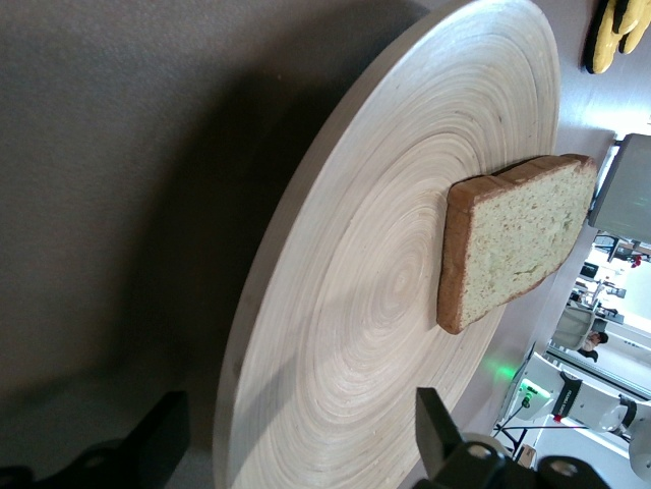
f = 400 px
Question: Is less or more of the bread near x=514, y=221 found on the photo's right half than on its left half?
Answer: more

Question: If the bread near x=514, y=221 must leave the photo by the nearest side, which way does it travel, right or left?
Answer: right

